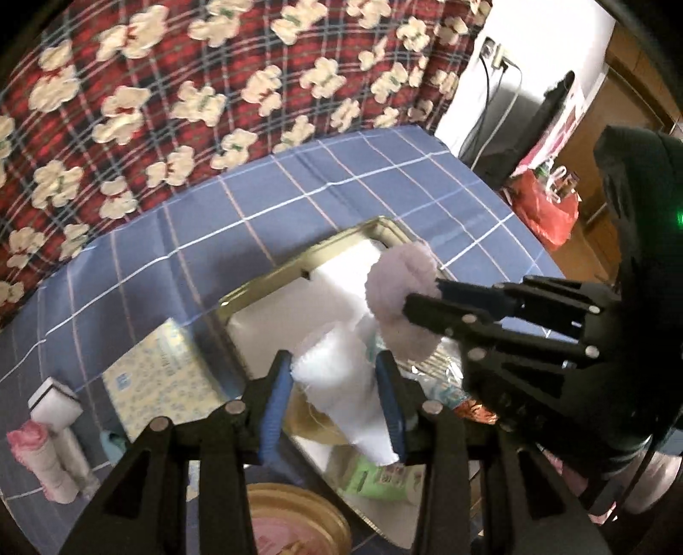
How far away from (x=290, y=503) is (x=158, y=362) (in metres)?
0.150

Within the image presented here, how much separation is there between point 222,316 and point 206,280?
79 millimetres

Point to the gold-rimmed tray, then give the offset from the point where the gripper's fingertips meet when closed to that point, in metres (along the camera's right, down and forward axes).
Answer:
(299,265), offset (-0.035, -0.060, 0.124)

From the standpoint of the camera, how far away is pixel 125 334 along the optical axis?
217mm

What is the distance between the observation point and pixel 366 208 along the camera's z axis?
0.353m

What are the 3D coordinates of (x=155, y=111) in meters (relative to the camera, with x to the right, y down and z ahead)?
(-0.204, -0.204, 0.189)

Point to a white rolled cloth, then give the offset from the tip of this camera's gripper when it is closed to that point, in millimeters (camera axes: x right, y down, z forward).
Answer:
(341,380), offset (3, 5, -17)

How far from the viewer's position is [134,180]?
24.6 cm

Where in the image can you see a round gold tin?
[294,521]

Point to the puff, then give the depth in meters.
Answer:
(397, 290), 0.155 meters

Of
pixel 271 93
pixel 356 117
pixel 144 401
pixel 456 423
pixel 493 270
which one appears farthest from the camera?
pixel 356 117

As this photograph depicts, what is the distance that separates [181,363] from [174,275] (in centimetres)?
13.5

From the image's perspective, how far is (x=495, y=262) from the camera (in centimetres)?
34.6

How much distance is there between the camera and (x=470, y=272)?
13.02 inches

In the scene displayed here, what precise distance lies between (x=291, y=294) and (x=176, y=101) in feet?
0.884

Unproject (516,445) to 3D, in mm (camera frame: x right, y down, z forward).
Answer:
(53, 45, 54)

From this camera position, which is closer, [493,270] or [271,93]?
[271,93]

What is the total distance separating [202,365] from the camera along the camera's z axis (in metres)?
0.182

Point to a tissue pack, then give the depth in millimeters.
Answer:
[162, 376], 161 millimeters

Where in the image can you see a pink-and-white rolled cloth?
(38, 457)

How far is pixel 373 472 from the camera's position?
6.73 inches

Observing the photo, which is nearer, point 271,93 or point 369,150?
point 271,93

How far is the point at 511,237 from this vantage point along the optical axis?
38.1cm
